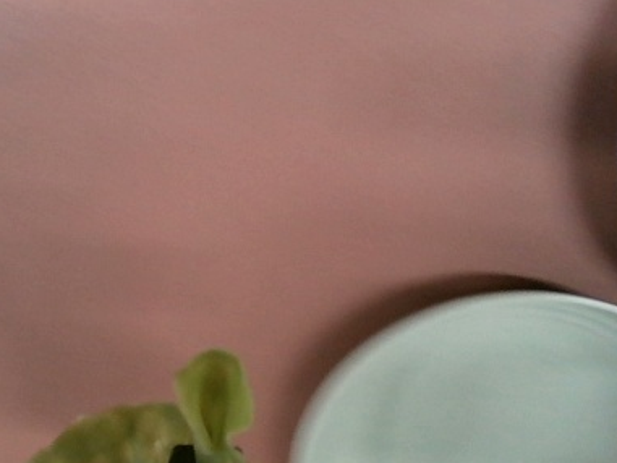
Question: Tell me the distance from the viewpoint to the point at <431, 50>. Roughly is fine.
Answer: ~26 centimetres

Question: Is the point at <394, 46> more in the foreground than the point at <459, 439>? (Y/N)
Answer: Y

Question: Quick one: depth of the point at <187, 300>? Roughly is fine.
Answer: ~29 centimetres

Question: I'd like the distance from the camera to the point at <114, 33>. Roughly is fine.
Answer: ~25 centimetres

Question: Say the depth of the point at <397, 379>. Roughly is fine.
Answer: ~29 centimetres

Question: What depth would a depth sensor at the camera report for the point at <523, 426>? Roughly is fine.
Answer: ~30 centimetres

